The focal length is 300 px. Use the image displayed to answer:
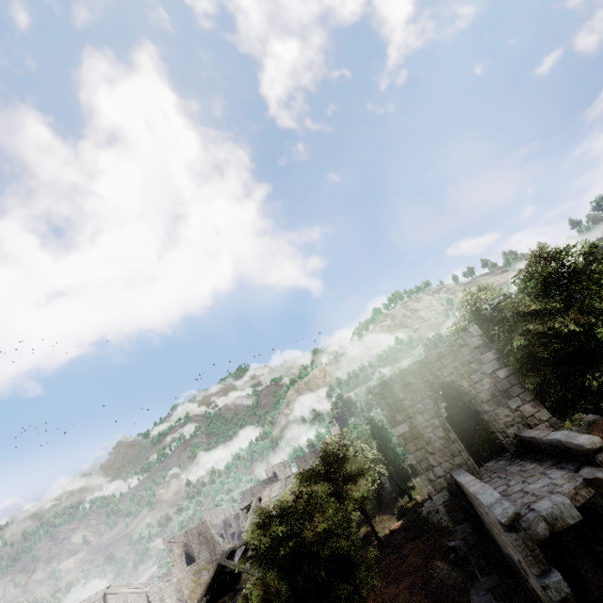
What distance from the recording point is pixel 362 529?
105 ft

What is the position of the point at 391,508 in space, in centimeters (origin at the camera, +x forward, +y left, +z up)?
(3309, -988, -2270)

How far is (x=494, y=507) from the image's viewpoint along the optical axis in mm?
7652

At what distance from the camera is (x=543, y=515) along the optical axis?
756 cm

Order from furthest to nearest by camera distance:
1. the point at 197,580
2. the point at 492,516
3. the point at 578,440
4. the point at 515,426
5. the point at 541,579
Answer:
the point at 197,580, the point at 515,426, the point at 578,440, the point at 492,516, the point at 541,579

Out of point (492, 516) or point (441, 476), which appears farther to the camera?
point (441, 476)

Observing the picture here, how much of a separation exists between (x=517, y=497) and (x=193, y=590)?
5231 centimetres

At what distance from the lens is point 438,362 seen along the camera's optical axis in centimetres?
1452

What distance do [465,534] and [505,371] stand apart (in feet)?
22.5

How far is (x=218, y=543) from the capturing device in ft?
152

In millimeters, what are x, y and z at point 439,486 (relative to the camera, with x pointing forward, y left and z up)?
(12766, -5844, -7839)

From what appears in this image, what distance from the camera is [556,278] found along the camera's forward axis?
597 inches

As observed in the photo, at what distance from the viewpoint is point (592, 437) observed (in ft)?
27.5

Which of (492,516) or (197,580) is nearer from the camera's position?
(492,516)

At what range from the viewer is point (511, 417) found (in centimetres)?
1298

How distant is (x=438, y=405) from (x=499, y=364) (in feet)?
11.1

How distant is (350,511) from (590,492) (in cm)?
960

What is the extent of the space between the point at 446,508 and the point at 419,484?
25603 millimetres

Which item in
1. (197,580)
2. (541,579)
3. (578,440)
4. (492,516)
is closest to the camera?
(541,579)

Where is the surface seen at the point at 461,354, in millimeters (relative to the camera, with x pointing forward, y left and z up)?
(14375, -7614, -2538)

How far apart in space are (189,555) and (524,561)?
5765 cm

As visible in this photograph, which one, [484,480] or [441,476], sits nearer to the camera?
[484,480]

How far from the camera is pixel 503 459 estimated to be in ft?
43.4
